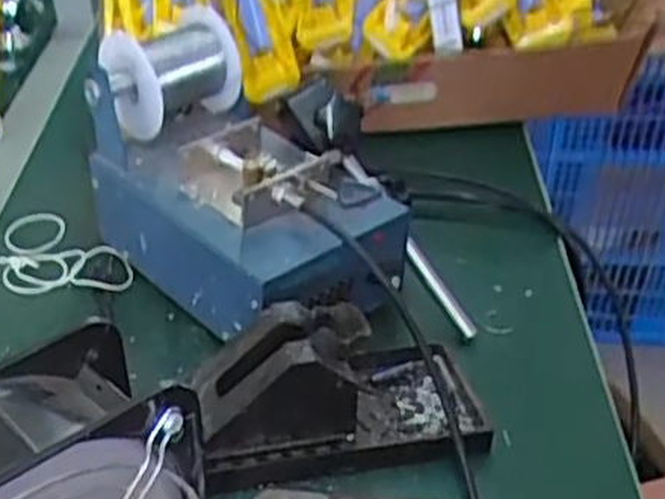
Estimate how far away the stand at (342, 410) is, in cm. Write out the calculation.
Edges: (203, 446), (481, 404)
Physical span ≈ 14.6 cm
Span in pixels = √((481 - 203)² + (446 - 404)²) = 281 px
Focal length ≈ 900 px
Depth = focal length × physical span / span in pixels = 900 × 14.6 / 281 = 46.8 cm
